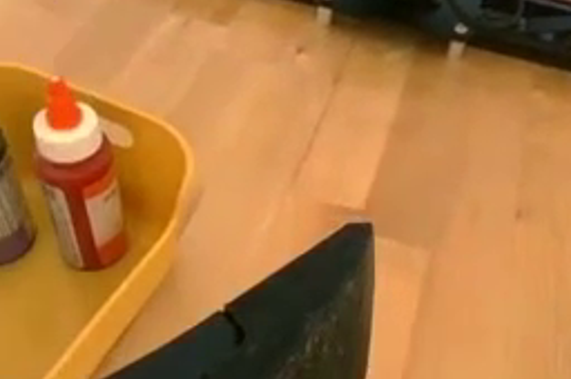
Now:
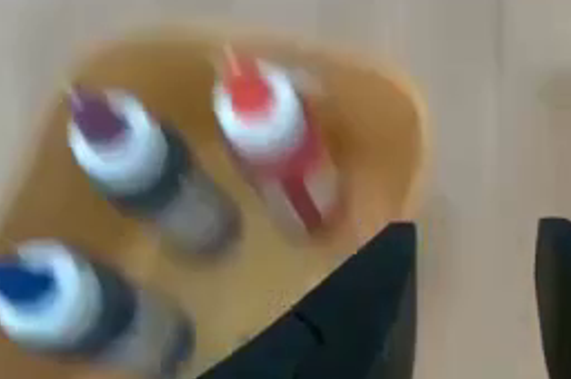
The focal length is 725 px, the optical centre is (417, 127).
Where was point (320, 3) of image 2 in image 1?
[173, 111]
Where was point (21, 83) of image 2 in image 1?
out of view
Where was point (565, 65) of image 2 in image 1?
[342, 202]
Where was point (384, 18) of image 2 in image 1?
[218, 134]
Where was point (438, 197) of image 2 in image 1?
[201, 268]
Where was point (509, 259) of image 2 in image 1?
hidden
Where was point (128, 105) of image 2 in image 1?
out of view
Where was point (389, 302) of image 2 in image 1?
on the gripper
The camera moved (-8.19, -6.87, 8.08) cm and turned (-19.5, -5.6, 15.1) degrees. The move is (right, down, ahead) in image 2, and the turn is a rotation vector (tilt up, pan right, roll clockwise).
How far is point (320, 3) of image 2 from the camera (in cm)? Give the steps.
In image 1: (173, 111)
Lens distortion: small
Without the rotation = (173, 111) rotated by (19.5, 5.6, -15.1) degrees = (210, -82)
Disparity in x = 210 − 320 = -110 px
Pixels from centre = 210 − 417 = -207 px
Depth = (focal length × move right − pixels from centre × move ahead) / disparity = (725 × (-8.19) − (-207) × 8.08) / (-110) = (-5937.75 − (-1672.56)) / (-110) = -4265.19 / (-110) = 38.8 cm
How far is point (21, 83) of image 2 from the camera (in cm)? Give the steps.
In image 1: out of view, so can't triangulate
Depth by eye ≈ 37.8 cm
